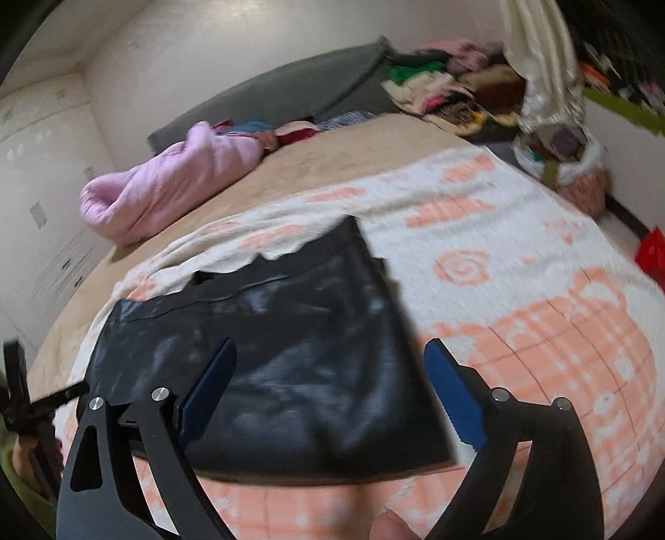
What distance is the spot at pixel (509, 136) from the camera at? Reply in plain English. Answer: About 102.4cm.
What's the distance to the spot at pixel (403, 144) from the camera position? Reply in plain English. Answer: 72.4cm.
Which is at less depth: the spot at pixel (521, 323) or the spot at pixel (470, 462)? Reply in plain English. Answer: It's the spot at pixel (470, 462).
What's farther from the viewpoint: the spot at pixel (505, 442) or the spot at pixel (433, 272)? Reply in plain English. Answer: That would be the spot at pixel (433, 272).
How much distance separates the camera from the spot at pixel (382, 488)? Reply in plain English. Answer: Close to 12.1cm.
